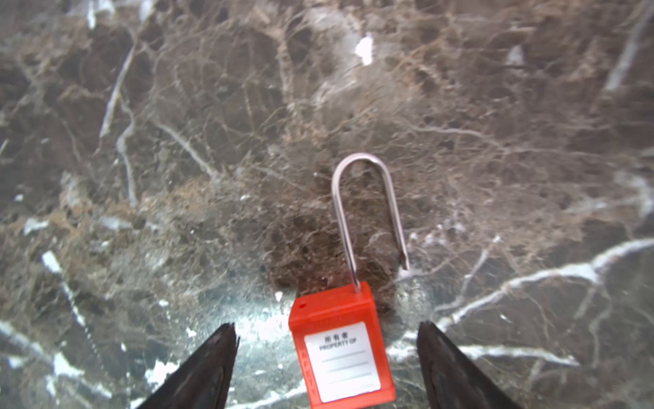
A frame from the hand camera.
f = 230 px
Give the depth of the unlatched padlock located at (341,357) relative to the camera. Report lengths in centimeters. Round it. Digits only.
10

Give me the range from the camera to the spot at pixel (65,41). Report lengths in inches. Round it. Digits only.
4

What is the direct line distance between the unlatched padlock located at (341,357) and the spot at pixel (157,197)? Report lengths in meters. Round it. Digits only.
0.11

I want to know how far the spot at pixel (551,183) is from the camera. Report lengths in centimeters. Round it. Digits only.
11

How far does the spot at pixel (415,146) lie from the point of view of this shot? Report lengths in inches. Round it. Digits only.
4

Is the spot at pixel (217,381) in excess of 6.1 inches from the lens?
no

